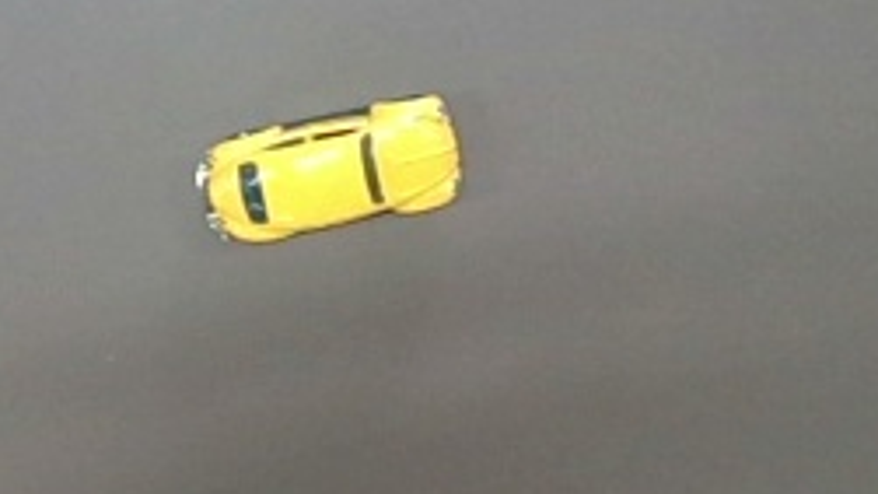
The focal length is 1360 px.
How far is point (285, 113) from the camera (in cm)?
58.3
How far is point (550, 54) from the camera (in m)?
0.58
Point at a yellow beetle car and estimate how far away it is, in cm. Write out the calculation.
Location: (334, 169)
Opposite edges: (203, 196), (457, 146)
Size in pixels = sqrt((457 - 203)^2 + (196 - 146)^2) = 259 px
True size ≈ 10.6 cm
Depth = focal length * true size / size in pixels = 1360 * 10.6 / 259 = 55.7 cm
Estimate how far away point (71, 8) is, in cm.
58.0
